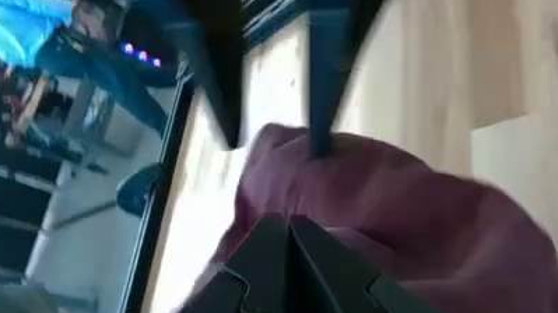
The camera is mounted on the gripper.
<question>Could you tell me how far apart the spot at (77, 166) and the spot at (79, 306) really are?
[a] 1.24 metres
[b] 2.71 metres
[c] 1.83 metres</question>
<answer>[a] 1.24 metres</answer>
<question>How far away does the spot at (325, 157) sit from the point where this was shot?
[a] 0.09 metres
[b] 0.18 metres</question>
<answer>[b] 0.18 metres</answer>
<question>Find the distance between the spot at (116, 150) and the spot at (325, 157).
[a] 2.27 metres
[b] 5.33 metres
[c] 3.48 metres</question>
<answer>[c] 3.48 metres</answer>
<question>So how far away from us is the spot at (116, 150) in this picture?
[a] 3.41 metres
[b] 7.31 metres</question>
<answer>[a] 3.41 metres</answer>
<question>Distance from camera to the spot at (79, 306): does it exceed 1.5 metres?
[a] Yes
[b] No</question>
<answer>[a] Yes</answer>
